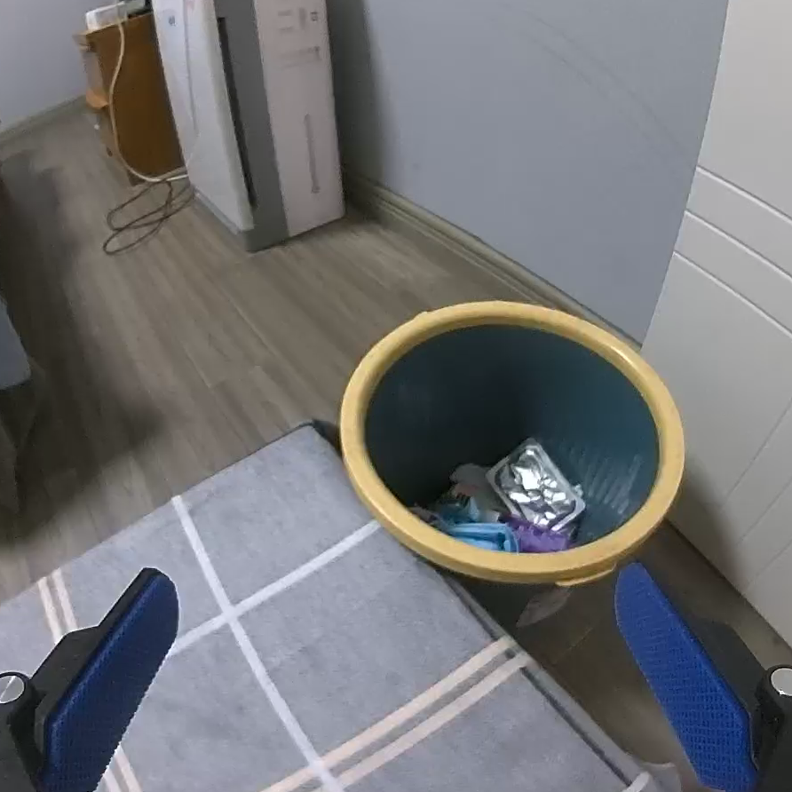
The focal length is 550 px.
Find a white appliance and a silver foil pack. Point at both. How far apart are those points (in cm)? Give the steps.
White appliance: at (243, 29), depth ≈ 72.6 cm
Silver foil pack: at (529, 482), depth ≈ 55.7 cm
Offset in the image plane ≈ 82.6 cm
Depth offset = 72.6 - 55.7 = 16.9 cm
Distance = sqrt(offset in the image plane^2 + depth offset^2) = sqrt(82.6^2 + 16.9^2) = 84.3 cm
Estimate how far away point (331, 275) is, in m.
0.976
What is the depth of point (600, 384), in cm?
46.5
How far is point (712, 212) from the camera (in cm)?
38.7
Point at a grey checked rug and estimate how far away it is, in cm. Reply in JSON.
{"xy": [346, 775], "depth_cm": 26.6}
